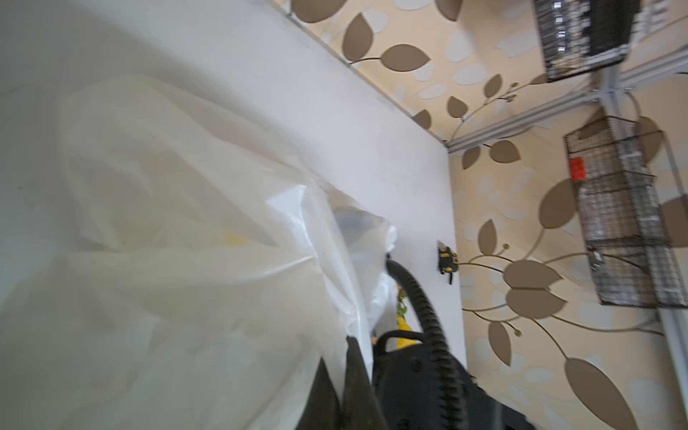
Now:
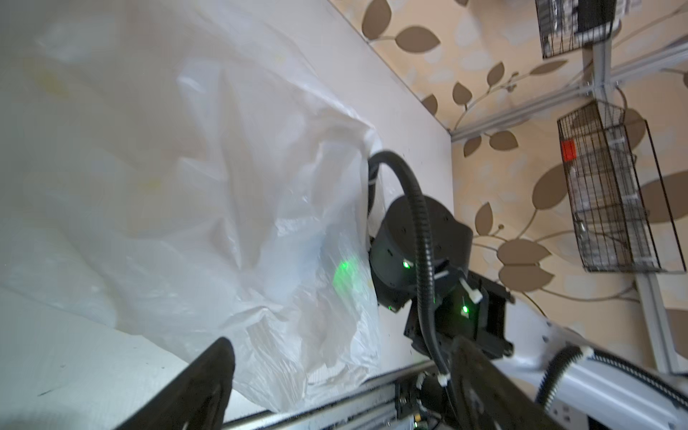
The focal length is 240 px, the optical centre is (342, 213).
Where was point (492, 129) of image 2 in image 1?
[491, 139]
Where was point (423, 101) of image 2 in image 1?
[414, 117]
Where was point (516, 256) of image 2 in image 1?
[524, 279]
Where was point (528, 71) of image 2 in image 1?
[528, 81]
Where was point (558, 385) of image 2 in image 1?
out of view
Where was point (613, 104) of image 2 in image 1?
[625, 117]
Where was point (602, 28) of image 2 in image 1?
[617, 51]
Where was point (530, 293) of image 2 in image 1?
[540, 320]
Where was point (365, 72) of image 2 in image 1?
[348, 100]
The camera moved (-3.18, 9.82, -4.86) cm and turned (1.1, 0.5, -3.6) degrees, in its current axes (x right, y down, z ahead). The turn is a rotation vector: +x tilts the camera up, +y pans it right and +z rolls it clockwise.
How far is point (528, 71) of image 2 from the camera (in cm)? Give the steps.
Match in image 1: (528, 81)
Lens distortion: small, but non-square pixels can throw off triangulation
Depth by eye ≈ 66.6 cm
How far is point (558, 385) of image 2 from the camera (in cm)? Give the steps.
Match in image 1: out of view, so can't triangulate
Depth by eye ≈ 19.9 cm
